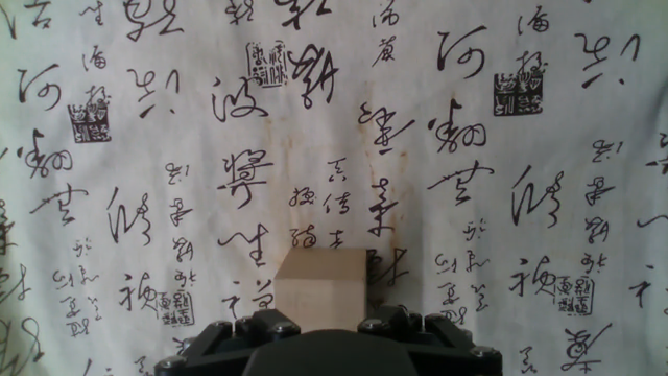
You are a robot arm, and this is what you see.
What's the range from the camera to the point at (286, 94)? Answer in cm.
32.8 cm
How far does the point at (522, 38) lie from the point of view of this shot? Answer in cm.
30.7 cm
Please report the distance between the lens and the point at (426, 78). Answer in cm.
31.8 cm
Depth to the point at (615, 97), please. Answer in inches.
12.0 in
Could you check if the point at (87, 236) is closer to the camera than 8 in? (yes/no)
no
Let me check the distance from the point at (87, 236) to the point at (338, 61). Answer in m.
0.235 m
